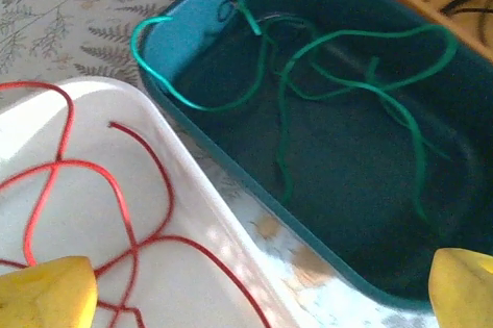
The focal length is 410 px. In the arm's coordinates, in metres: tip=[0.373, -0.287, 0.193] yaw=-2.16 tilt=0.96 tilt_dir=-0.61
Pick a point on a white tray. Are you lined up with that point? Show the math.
White tray: pixel (198, 317)
Spot straight below the gripper: (255, 320)
Gap right in the picture: about -0.034 m
Gap up in the picture: about 0.002 m
Picture right, in the arm's axes = (cos(yaw), sin(yaw)) = (cos(-2.16), sin(-2.16)) = (-0.556, -0.831)
Picture up, in the arm's axes = (-sin(yaw), cos(yaw)) = (0.831, -0.556)
Move = gap right * picture right + gap up * picture up = -0.034 * (-0.556, -0.831) + 0.002 * (0.831, -0.556) = (0.021, 0.027) m
Goal = tip + move = (0.373, -0.287) + (0.021, 0.027) = (0.394, -0.260) m
Length of the move = sqrt(0.021^2 + 0.027^2) = 0.034 m
Lined up (within 0.02 m)? 0.034 >= 0.02, so no
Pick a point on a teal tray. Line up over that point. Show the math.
Teal tray: pixel (350, 158)
Spot straight below the gripper: (255, 320)
Gap right in the picture: about 0.069 m
Gap up in the picture: about 0.103 m
Picture right, in the arm's axes = (cos(yaw), sin(yaw)) = (cos(-2.16), sin(-2.16)) = (-0.556, -0.831)
Picture up, in the arm's axes = (-sin(yaw), cos(yaw)) = (0.831, -0.556)
Move = gap right * picture right + gap up * picture up = 0.069 * (-0.556, -0.831) + 0.103 * (0.831, -0.556) = (0.047, -0.115) m
Goal = tip + move = (0.373, -0.287) + (0.047, -0.115) = (0.420, -0.402) m
Length of the move = sqrt(0.047^2 + (-0.115)^2) = 0.124 m
Already lined up (within 0.02 m)? 0.124 >= 0.02, so no
